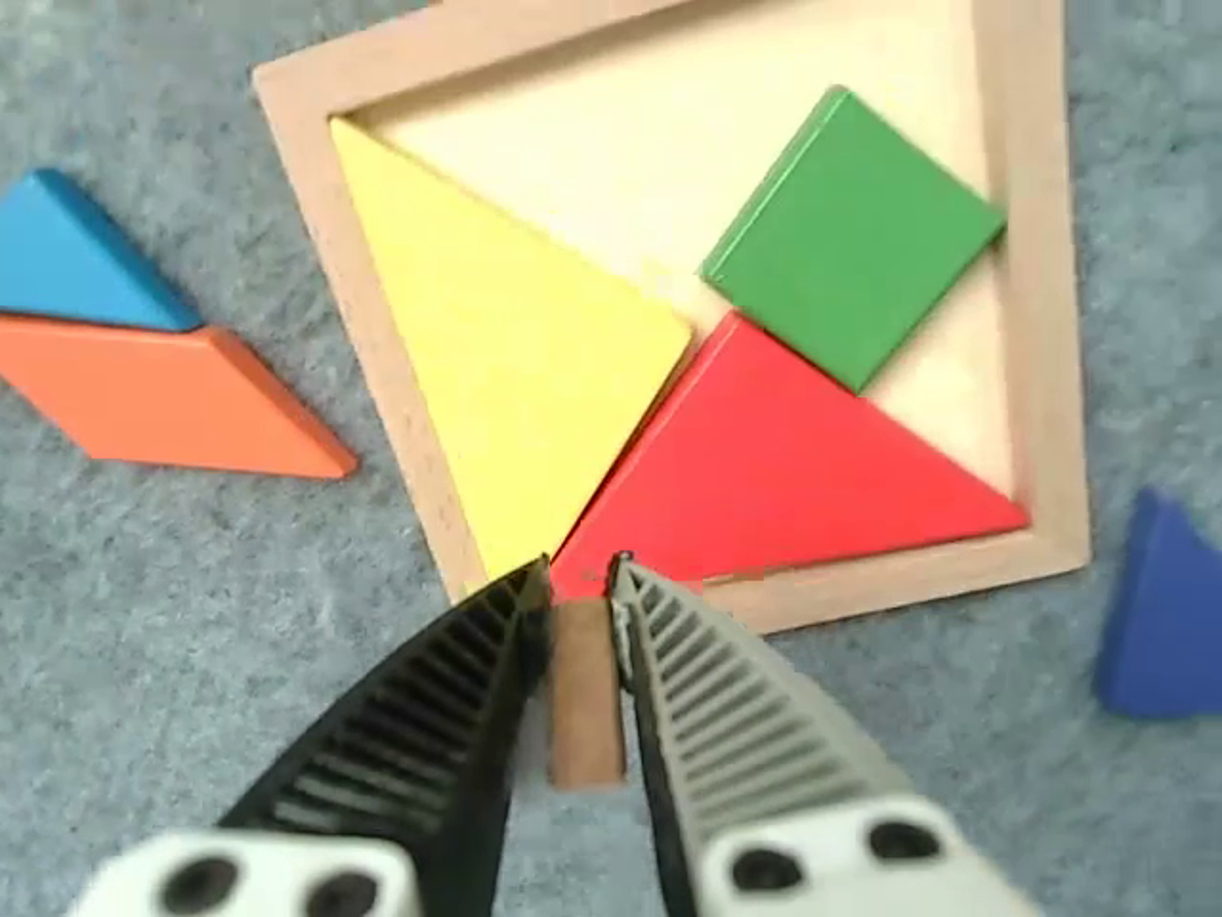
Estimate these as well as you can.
If this photo were rotated 90 degrees counterclockwise, would the green square be below or above the orange parallelogram?

Above.

Suppose a toss meant for the orange parallelogram hit the yellow triangle at (508, 362) instead. Did it go wide to the left or right of the target, as seen by the camera?

Right.

Suppose a bug flipped the camera feed horizontally. Would the green square then show up to the left or right of the yellow triangle at (508, 362)?

Left.

A hand sweeping in sideways from the right side of the frame would come level with which one first, the red triangle at (781, 469) or the light blue triangle at (86, 268)?

The red triangle.

